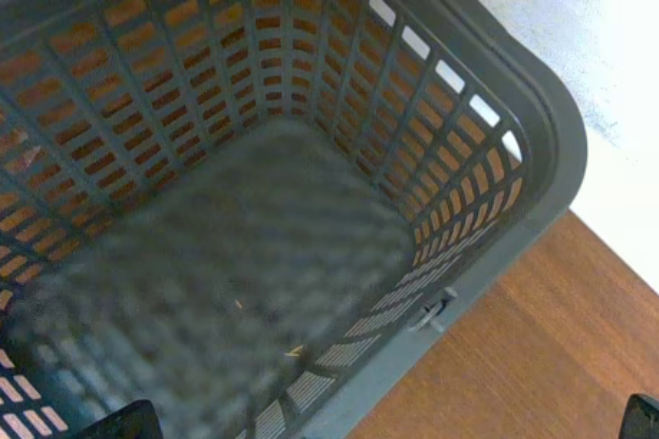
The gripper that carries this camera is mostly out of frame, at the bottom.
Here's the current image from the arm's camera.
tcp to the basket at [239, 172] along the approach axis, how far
409 mm
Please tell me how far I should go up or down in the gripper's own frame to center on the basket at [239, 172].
down by 62 mm
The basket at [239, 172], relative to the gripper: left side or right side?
left
